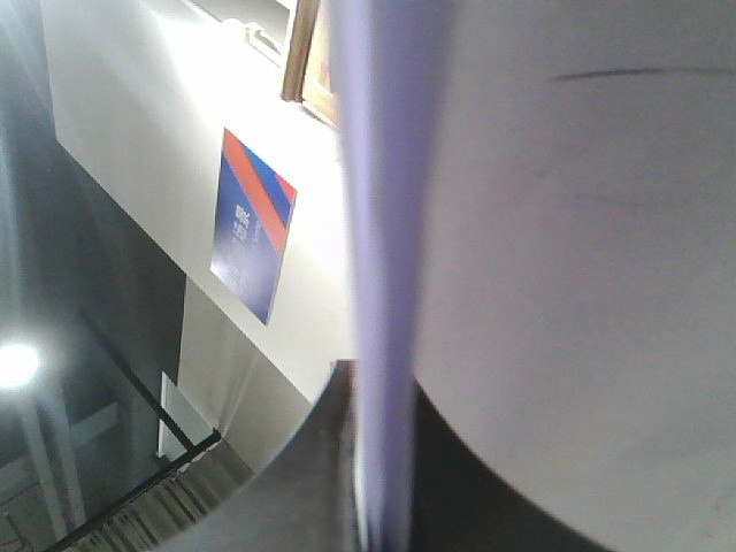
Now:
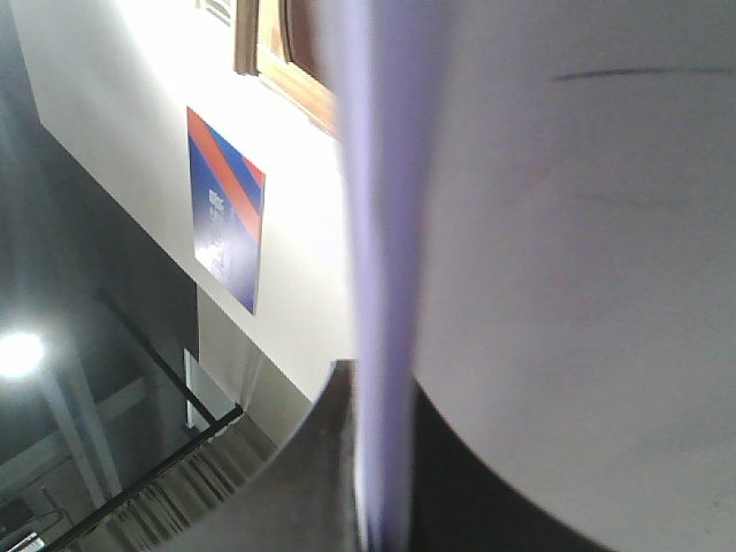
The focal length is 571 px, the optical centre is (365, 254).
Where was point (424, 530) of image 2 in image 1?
on the gripper
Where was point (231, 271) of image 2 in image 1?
[248, 283]
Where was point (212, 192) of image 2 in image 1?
[239, 207]
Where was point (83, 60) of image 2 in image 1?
[117, 82]
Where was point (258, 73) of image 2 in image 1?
[302, 100]
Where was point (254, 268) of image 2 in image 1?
[273, 279]
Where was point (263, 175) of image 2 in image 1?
[295, 191]
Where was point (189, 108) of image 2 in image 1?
[226, 129]
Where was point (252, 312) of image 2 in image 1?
[265, 322]
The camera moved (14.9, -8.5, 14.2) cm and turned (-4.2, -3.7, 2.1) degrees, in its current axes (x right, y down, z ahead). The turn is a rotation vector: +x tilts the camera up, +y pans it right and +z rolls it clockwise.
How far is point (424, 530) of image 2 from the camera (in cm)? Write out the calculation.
Match in image 1: it moves with the camera, so can't triangulate
Depth ≈ 6.2 cm
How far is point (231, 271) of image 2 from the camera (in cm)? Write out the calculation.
Match in image 1: (248, 283)
Lens distortion: small
With the camera's turn undone = (248, 283) rotated by (4.2, 3.7, -2.1) degrees = (286, 245)
Parallax in x = 286 - 231 = 55 px
Pixels from centre = 286 - 365 = -79 px
Depth = (focal length × move right - pixels from centre × move ahead) / parallax = (571 × 14.9 - (-79) × 14.2) / 55 = (8507.9 - (-1121.8)) / 55 = 9629.7 / 55 = 175.1 cm
